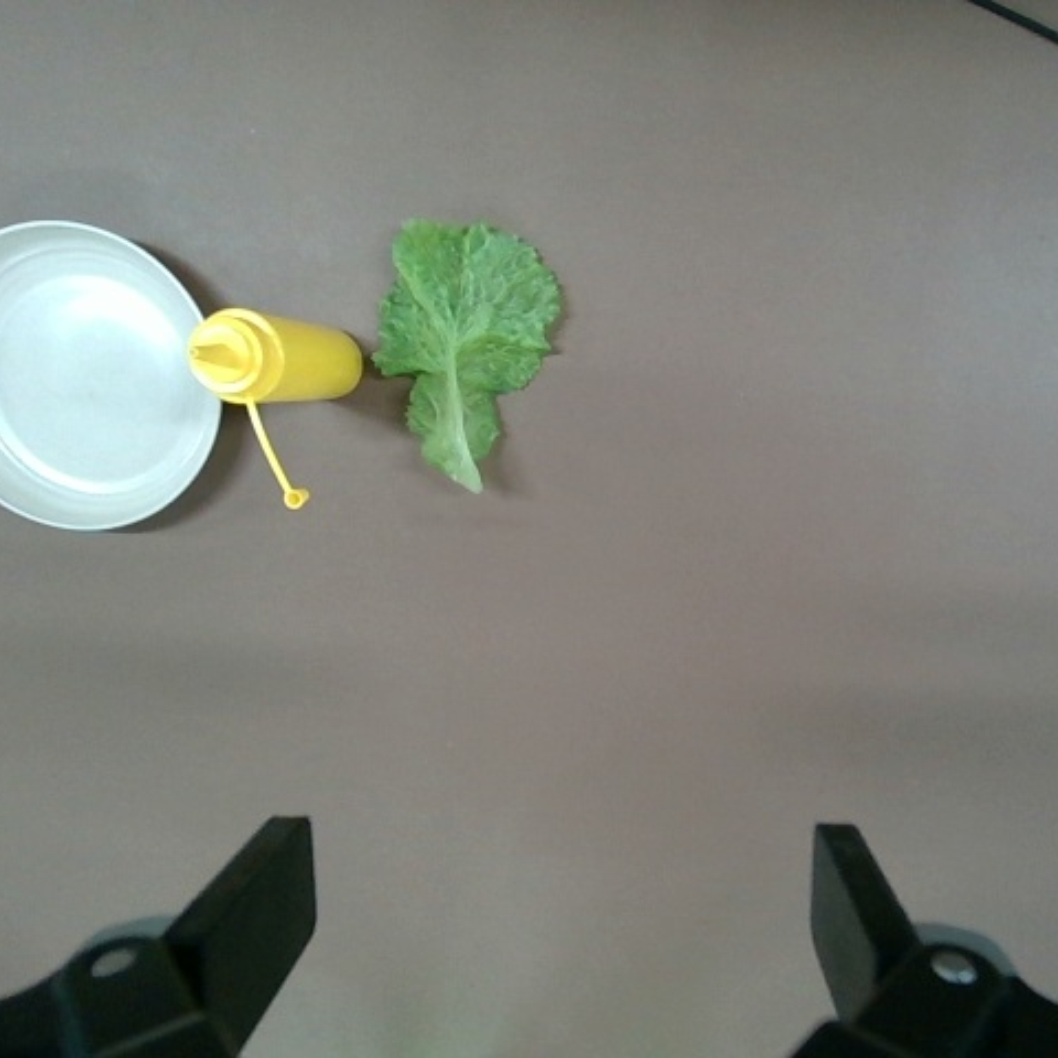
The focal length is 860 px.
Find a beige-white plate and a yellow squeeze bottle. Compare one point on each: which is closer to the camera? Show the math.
Beige-white plate: pixel (69, 375), depth ≈ 56.9 cm
Yellow squeeze bottle: pixel (281, 360), depth ≈ 44.0 cm
Depths: 44.0 < 56.9
Closer to the camera: yellow squeeze bottle
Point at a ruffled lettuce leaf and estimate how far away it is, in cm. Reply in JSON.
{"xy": [470, 331], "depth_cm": 54.3}
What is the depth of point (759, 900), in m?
0.633
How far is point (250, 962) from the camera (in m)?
0.124
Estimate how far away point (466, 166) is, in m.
0.547
